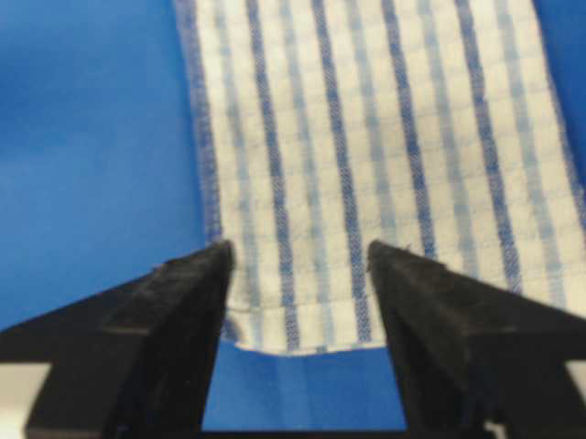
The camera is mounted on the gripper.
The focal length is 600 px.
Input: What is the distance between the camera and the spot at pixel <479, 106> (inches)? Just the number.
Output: 8.7
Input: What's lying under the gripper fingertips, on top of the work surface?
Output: a striped cloth
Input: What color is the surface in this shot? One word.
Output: Blue
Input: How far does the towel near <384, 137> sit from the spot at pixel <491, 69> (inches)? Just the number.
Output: 1.8
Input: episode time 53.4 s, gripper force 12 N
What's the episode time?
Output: 53.4 s
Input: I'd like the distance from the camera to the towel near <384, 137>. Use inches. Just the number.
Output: 9.0
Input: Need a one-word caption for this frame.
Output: Cloth
